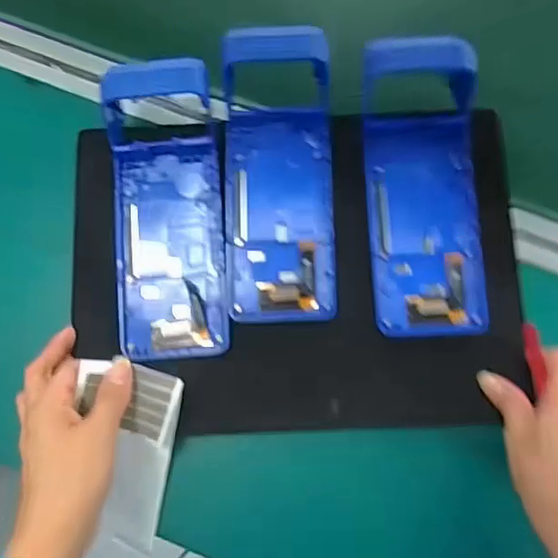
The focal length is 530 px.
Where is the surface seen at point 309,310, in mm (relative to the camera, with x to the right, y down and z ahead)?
(23, 24, 400)

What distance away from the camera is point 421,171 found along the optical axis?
1.358 feet

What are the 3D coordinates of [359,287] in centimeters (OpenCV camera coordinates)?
(6.2, 0.7, 40.7)

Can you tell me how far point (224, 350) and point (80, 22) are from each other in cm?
70.0

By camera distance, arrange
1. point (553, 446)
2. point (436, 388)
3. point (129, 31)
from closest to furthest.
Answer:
point (553, 446)
point (436, 388)
point (129, 31)

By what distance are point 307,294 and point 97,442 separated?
177 millimetres

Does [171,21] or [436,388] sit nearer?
[436,388]

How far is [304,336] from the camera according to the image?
41.3cm

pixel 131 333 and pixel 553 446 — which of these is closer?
pixel 553 446

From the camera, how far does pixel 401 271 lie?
40.5 centimetres

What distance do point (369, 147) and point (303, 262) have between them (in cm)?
10.5

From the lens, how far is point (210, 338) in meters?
0.400

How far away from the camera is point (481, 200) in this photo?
0.409 m

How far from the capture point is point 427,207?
0.411 m

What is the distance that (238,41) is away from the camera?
40.2cm

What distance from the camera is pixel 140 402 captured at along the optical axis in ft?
1.200

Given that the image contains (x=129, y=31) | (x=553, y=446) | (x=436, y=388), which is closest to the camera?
(x=553, y=446)

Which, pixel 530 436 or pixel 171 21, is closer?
pixel 530 436

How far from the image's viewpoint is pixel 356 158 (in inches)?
16.43

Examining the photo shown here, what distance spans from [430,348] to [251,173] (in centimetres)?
19.5

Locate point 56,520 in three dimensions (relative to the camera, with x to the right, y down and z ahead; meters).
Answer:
(-0.126, 0.137, 0.300)

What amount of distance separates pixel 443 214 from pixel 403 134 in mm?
71

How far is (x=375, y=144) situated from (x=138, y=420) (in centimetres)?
27.2
